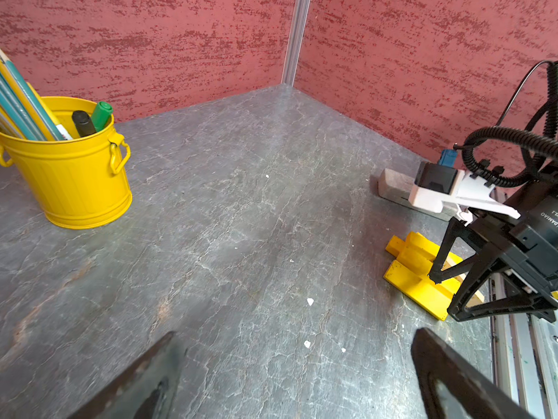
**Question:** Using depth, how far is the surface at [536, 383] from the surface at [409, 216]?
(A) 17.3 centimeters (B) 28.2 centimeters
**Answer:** (B)

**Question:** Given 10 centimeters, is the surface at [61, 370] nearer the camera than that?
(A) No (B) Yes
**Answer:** (A)

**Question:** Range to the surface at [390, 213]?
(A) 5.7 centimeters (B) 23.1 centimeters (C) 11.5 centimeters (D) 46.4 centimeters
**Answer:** (D)

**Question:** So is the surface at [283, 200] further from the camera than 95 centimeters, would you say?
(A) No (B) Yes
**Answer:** (A)

